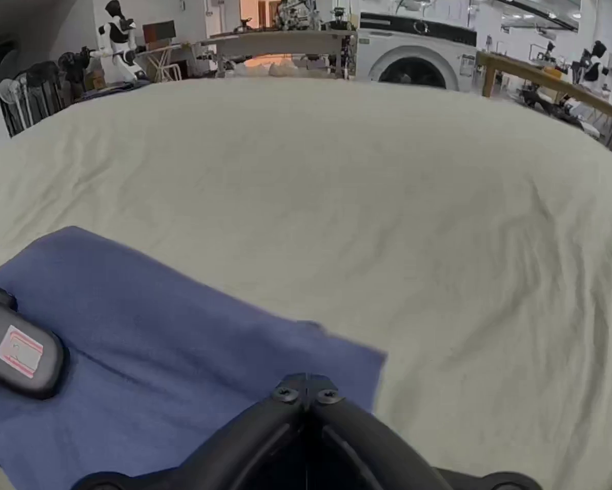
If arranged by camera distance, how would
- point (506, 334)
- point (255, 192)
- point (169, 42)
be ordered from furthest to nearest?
point (169, 42) → point (255, 192) → point (506, 334)

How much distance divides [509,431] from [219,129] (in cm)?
49.7

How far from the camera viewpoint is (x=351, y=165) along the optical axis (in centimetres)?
32.9

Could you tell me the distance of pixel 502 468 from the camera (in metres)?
0.099

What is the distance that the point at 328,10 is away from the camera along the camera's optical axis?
460.8cm

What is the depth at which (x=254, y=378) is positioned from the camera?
0.569ft

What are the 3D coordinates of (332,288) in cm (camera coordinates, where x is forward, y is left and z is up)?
(19.5, -1.8, -2.9)

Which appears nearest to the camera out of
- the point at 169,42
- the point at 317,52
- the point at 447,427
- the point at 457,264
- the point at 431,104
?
the point at 447,427

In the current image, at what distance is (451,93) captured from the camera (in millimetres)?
777

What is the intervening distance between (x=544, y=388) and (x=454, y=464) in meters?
0.078

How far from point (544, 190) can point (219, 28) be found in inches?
264.76

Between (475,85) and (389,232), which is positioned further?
(475,85)

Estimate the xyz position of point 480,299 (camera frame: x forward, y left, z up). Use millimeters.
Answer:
(183, -124, -38)

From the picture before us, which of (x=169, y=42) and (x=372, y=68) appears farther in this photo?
(x=169, y=42)

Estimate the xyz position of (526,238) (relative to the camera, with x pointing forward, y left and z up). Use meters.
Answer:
(0.231, -0.214, 0.007)

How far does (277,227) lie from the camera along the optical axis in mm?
243

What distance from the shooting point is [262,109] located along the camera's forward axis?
51.7 centimetres

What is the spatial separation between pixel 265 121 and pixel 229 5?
6.668m

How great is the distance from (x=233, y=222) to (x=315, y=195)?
3.27 inches

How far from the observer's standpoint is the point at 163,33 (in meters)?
3.924

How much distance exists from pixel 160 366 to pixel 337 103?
56.1cm

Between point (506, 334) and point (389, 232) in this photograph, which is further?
point (389, 232)

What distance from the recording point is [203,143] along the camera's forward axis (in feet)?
1.272
